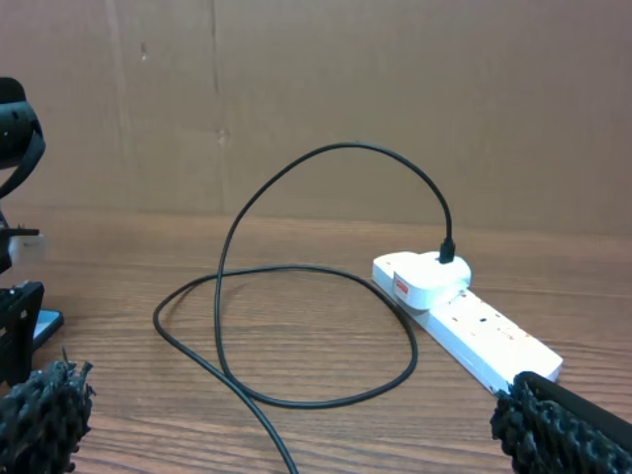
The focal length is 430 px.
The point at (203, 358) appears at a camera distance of 36.2 cm.
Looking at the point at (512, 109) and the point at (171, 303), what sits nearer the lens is the point at (171, 303).
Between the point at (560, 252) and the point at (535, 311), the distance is 16.2 cm.
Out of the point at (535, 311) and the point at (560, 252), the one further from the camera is the point at (560, 252).
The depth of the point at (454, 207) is 61.8 cm.
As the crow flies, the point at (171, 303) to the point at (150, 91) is 31.4 cm.
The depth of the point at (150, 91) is 57.7 cm.
